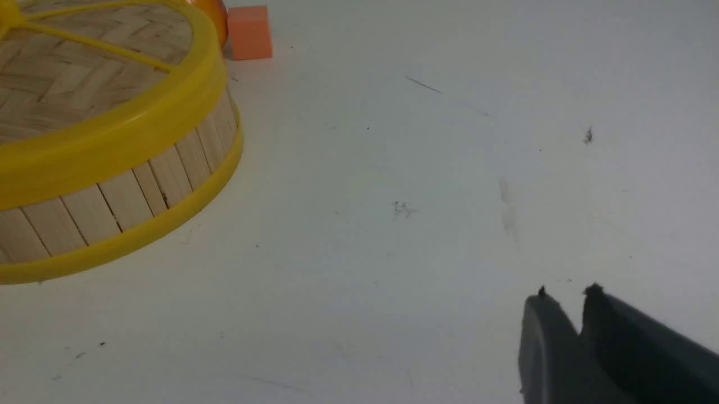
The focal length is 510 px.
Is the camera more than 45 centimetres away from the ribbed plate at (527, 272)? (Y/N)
not in view
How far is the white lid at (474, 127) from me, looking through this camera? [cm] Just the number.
not visible
